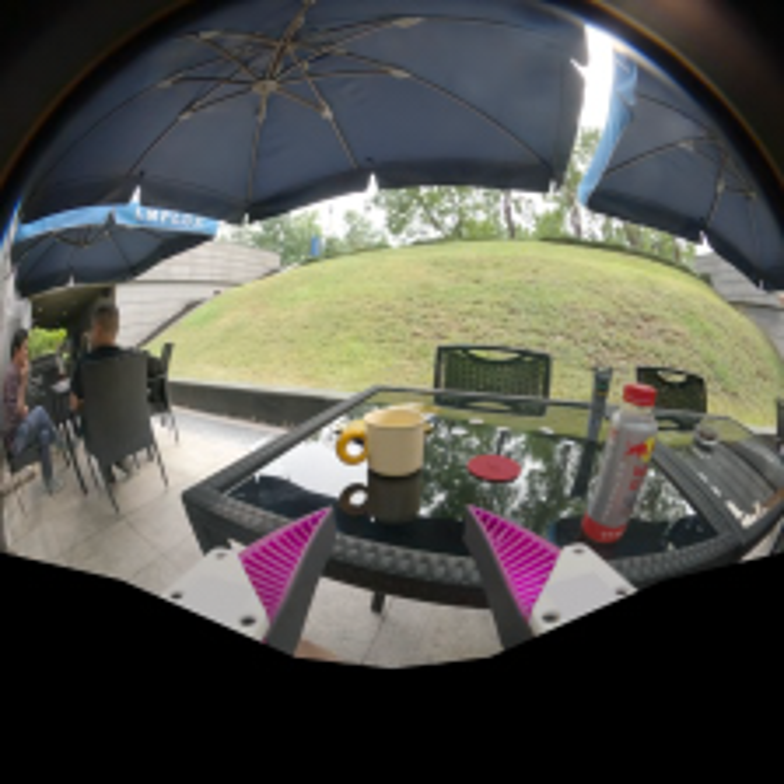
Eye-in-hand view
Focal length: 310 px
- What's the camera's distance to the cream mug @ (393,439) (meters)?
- 0.423 m
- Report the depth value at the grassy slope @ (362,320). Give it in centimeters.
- 392.0 cm
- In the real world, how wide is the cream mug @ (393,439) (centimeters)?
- 12.0 cm
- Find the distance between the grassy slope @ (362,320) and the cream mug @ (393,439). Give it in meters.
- 3.657 m
